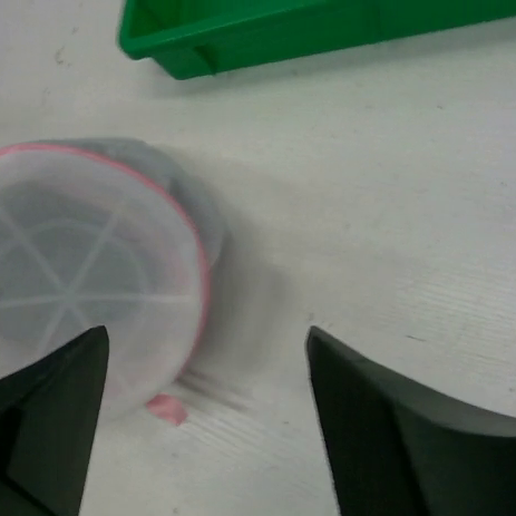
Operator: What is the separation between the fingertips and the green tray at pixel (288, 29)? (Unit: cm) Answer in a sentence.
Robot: The separation between the fingertips and the green tray at pixel (288, 29) measures 24.0 cm.
